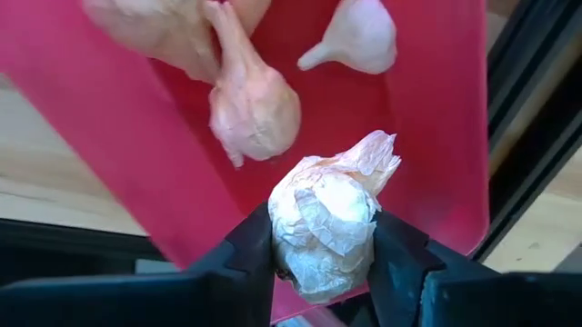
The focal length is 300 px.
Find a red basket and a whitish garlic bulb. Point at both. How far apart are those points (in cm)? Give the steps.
Red basket: at (108, 155), depth ≈ 9.6 cm
Whitish garlic bulb: at (325, 218), depth ≈ 8.8 cm
Difference in the image plane ≈ 7.3 cm
Depth difference = 9.6 - 8.8 = 0.8 cm
Straight-line distance = √(difference in the image plane² + depth difference²) = √(7.3² + 0.8²) = 7.3 cm
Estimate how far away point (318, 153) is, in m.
0.175
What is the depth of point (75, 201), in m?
0.173
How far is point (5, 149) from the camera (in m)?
0.152
